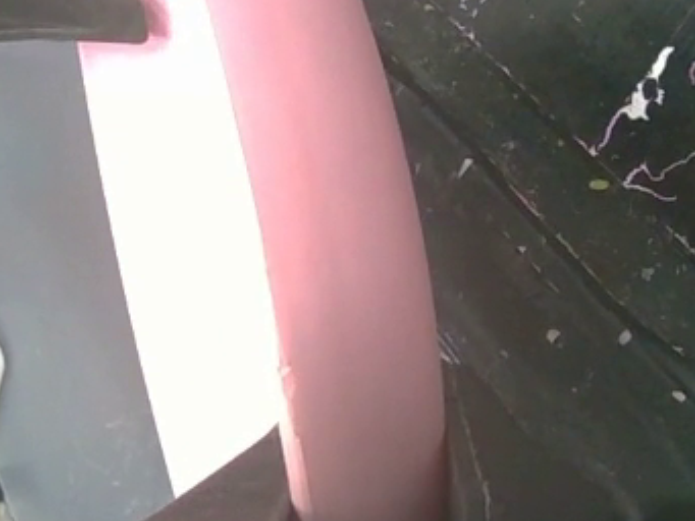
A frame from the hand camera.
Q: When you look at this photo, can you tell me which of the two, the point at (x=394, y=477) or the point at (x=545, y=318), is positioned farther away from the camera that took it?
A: the point at (x=545, y=318)
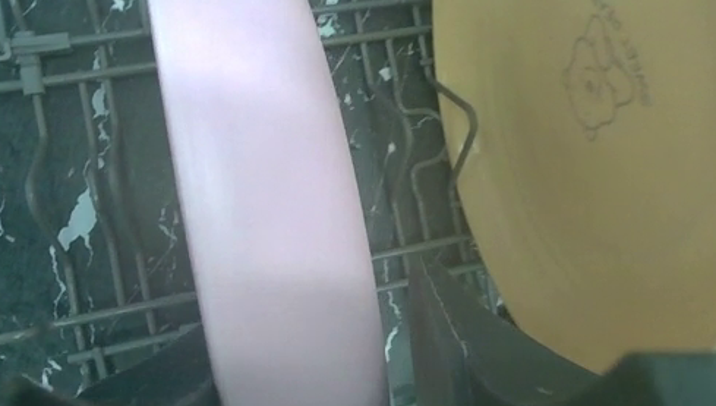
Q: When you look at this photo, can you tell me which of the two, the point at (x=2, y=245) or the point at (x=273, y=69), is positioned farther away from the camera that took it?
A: the point at (x=2, y=245)
